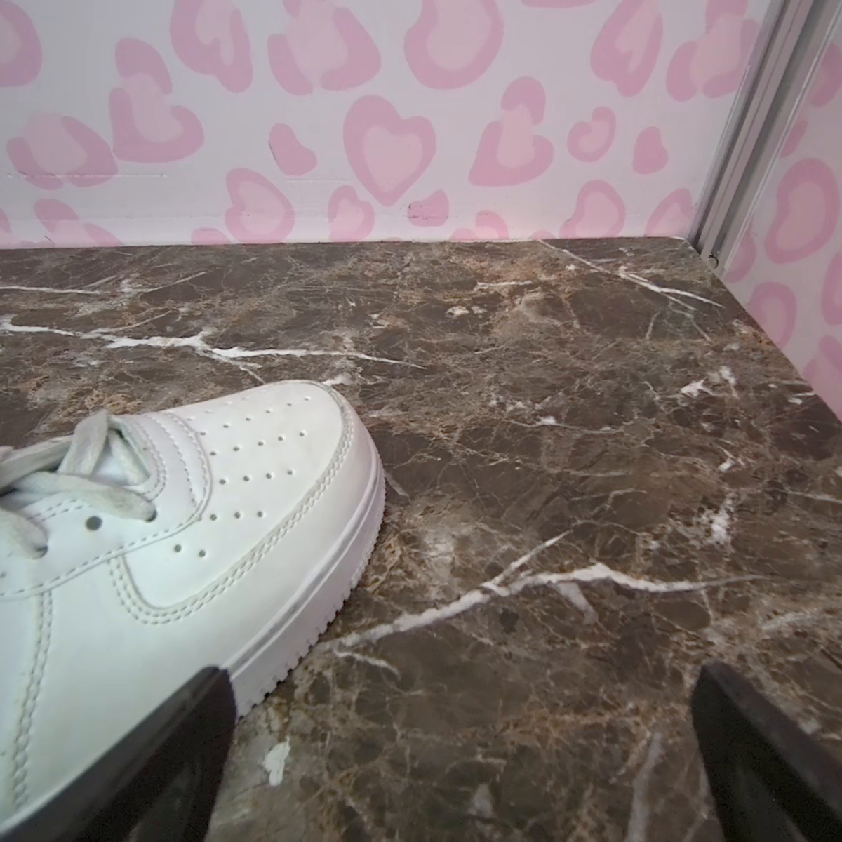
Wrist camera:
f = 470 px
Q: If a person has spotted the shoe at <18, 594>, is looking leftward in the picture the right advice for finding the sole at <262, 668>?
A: no
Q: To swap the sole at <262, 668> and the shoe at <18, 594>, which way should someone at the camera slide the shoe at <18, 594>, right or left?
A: right
